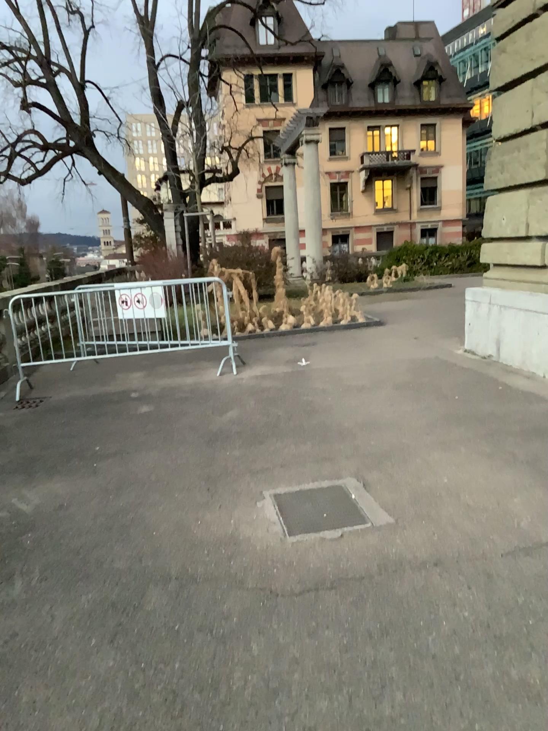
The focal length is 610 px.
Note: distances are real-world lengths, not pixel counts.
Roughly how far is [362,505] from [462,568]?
2.57ft

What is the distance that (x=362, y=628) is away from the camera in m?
2.25

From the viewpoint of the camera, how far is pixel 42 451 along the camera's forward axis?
4.77m

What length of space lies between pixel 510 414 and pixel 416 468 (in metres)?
1.30

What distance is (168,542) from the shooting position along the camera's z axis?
10.1 ft

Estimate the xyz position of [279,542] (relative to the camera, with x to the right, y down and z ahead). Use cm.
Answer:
(3, 91, 297)

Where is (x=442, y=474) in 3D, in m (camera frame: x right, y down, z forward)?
(1.01, 0.69, 3.60)

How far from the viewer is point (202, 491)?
3.70 m

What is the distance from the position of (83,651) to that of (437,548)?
1561 mm

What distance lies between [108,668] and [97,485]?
1.88 m

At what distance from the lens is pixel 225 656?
216 centimetres

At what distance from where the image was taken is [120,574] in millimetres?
2818

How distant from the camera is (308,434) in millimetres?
4613

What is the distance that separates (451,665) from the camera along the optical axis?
2023mm

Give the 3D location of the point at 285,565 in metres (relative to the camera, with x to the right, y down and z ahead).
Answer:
(0.06, 0.94, 2.75)

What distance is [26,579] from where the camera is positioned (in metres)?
2.85

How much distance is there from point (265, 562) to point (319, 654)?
0.70 meters
